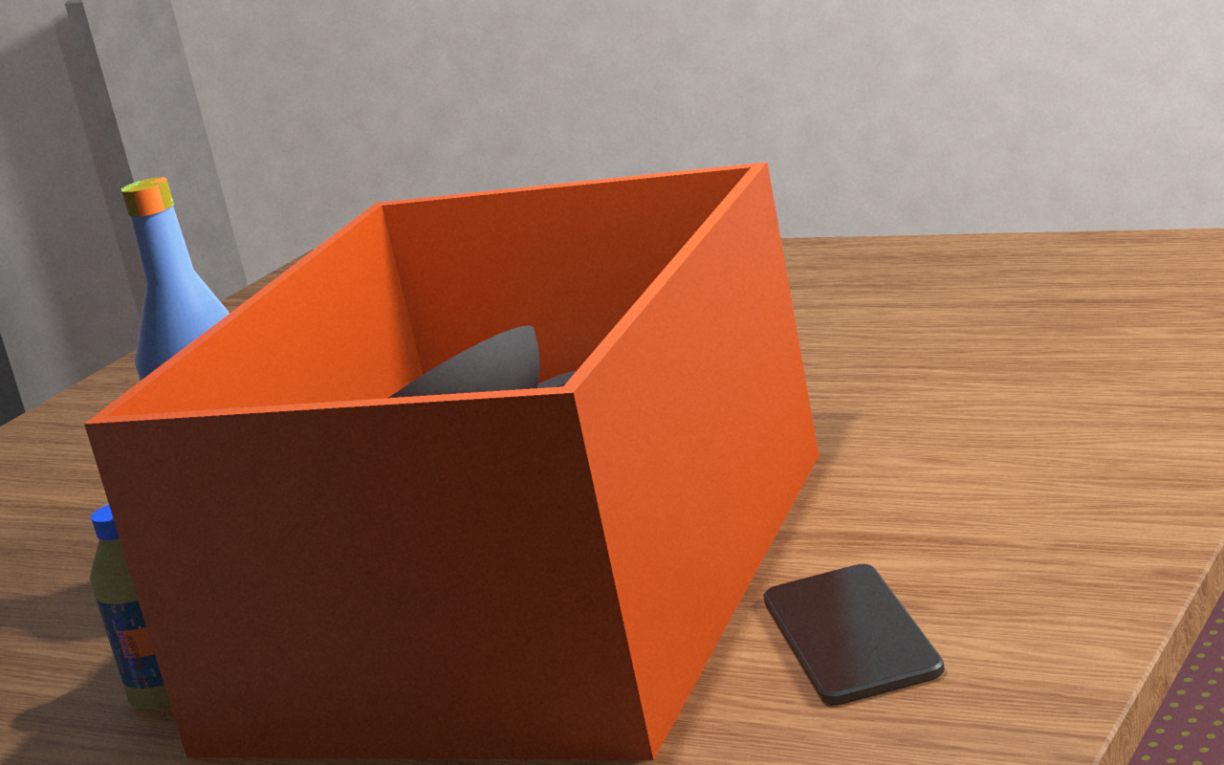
From the camera's point of view, is the phone at x=852, y=634 more than 3 m away? Reply YES or NO.
NO
How far back from the lens is pixel x=396, y=675?
1.175 m
Does pixel x=524, y=732 or pixel x=1145, y=197 sit farther from the camera?
Pixel x=1145, y=197
depth of pixel x=572, y=656
1.131 m
Find the depth of pixel x=117, y=10.
3.713 m
Please verify whether the lens is less than 7 m from pixel x=559, y=67. Reply YES or NO.
YES
distance camera pixel x=467, y=519
1.118 m
